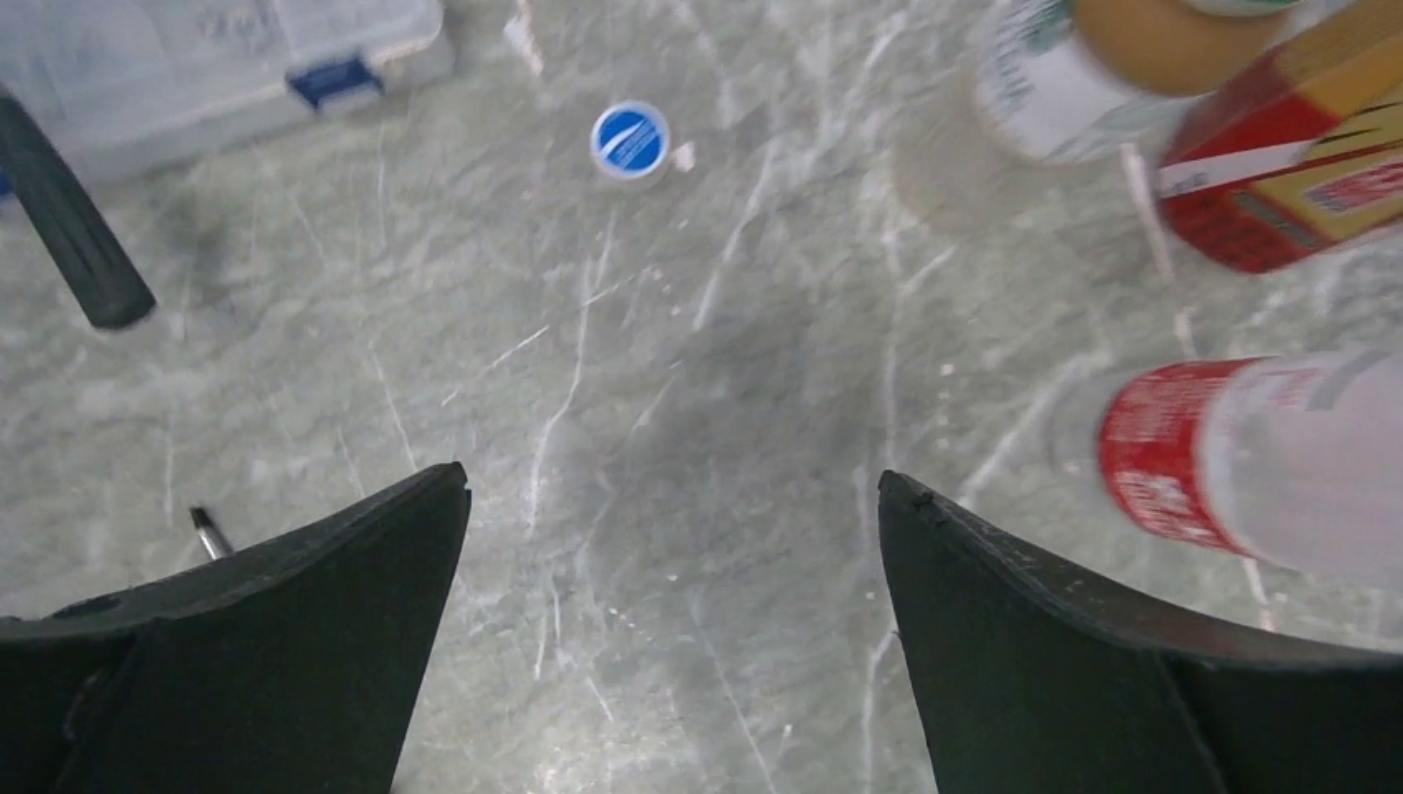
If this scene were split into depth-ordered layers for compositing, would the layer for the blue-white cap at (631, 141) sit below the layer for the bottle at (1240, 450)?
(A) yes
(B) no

(A)

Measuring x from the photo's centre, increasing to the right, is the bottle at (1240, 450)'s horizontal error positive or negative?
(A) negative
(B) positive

(B)

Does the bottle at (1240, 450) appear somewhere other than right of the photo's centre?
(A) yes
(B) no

(B)

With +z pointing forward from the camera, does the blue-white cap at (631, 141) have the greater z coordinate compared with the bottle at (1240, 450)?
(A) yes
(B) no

(A)

